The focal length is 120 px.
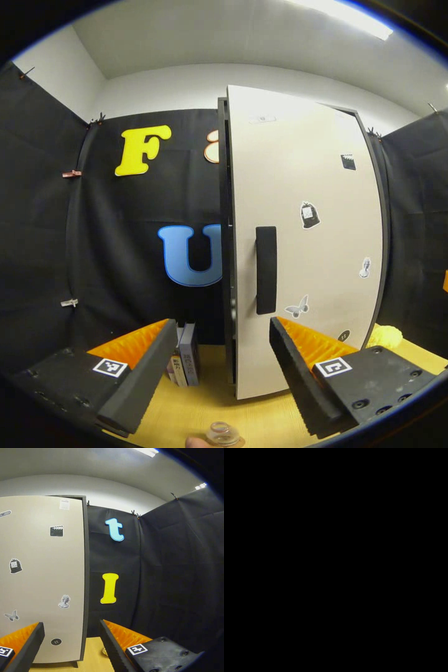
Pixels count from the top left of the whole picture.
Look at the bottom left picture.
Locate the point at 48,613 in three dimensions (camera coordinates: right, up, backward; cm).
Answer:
(-17.9, -18.4, -27.6)

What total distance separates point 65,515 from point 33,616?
1.281 ft

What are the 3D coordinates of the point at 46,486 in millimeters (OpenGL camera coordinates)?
(-604, 969, -912)

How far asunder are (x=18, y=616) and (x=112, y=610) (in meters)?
0.81

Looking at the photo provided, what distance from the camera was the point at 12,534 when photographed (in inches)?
9.61

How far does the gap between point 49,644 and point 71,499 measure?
0.61m

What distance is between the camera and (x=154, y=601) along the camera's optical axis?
0.85m

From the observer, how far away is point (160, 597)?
820 mm

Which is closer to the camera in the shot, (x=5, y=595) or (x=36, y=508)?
(x=5, y=595)

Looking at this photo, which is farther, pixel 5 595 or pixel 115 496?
pixel 115 496

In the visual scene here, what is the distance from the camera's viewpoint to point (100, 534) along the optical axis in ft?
3.12

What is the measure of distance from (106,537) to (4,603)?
88.8cm

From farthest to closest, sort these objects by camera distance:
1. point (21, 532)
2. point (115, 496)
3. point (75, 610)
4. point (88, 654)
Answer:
point (115, 496), point (88, 654), point (75, 610), point (21, 532)

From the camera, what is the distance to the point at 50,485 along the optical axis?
3.071 feet

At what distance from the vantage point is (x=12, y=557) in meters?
0.24

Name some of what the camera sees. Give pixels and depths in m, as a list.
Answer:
- door (35, 581): 0.270 m

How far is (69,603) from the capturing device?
31.4 centimetres

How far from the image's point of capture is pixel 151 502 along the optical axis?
1.51 metres
